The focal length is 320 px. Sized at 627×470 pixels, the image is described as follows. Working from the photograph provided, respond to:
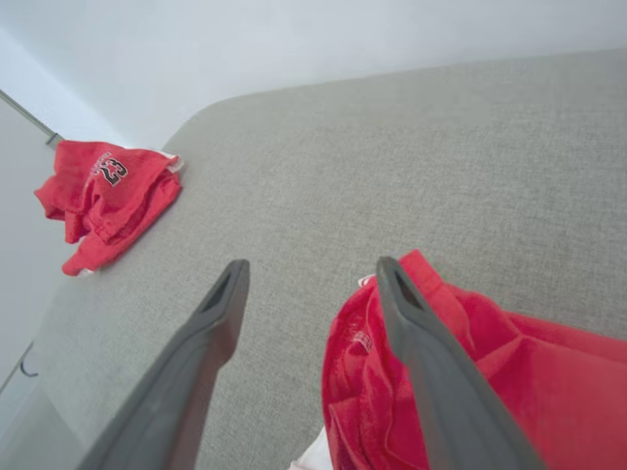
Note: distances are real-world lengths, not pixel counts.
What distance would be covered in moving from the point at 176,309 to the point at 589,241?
12.14 inches

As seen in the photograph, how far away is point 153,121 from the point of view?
2.886ft

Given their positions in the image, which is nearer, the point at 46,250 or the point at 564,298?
the point at 564,298

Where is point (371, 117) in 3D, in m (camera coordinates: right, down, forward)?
(0.057, -0.114, 0.316)

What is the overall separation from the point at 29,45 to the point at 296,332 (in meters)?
1.100

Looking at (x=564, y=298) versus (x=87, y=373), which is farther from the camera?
(x=87, y=373)

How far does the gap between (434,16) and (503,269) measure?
373 mm

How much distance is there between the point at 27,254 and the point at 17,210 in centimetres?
12.3

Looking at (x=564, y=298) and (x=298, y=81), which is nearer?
(x=564, y=298)

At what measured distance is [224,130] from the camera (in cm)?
46.1

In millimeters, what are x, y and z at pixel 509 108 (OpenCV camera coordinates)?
(152, -99, 245)

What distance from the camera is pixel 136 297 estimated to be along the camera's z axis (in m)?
0.334

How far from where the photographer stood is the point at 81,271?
386mm

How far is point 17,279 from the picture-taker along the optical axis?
885mm

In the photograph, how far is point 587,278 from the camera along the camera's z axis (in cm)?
15.2

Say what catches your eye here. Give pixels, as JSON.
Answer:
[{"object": "garment", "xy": [494, 385]}]

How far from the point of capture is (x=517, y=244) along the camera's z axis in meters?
0.178

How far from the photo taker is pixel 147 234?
1.274ft
